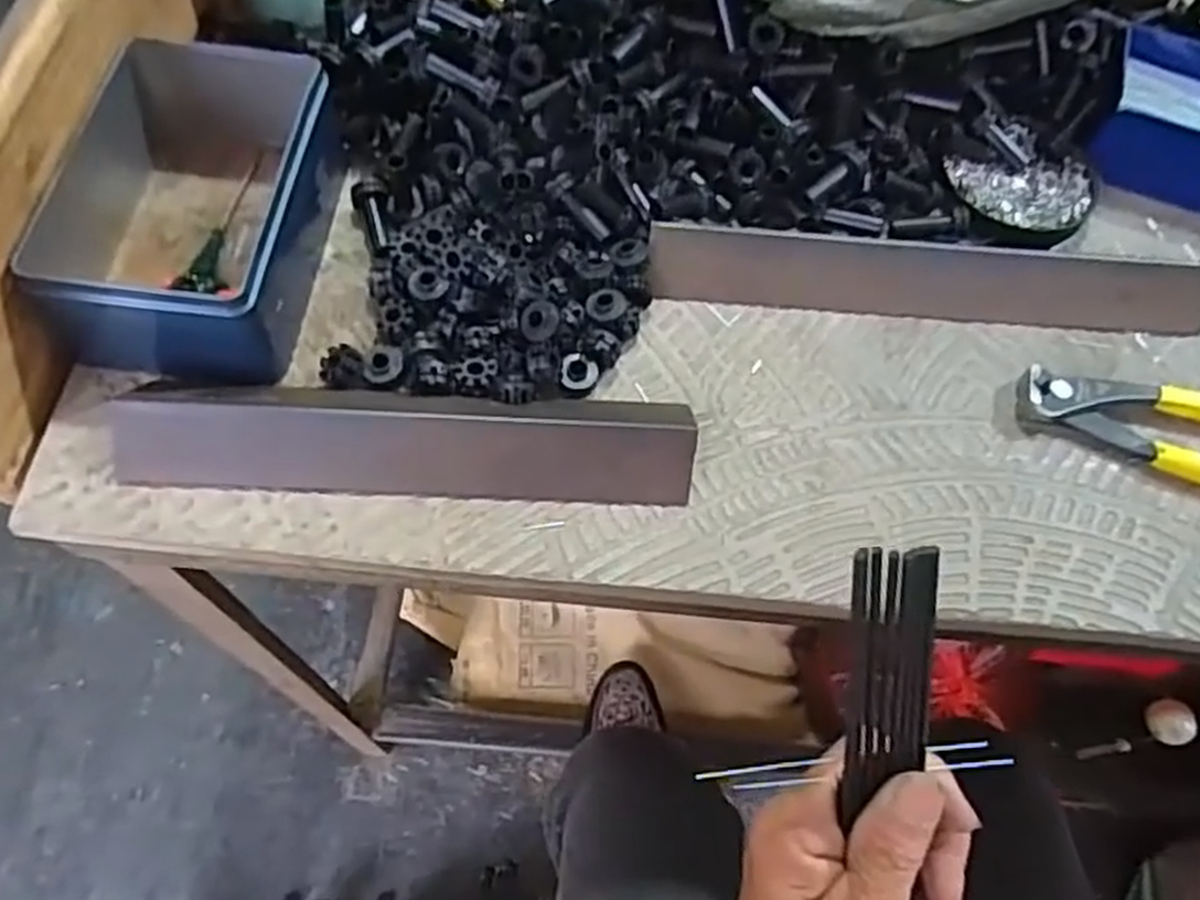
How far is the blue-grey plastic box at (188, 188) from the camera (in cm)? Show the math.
Edges: (177, 44), (177, 377)
True span ~ 15.2 cm
Span in the image = 377 - 44 = 333 px
Focal length ~ 870 px
Distance from the camera = focal length * true span / span in the image = 870 * 15.2 / 333 = 39.7 cm
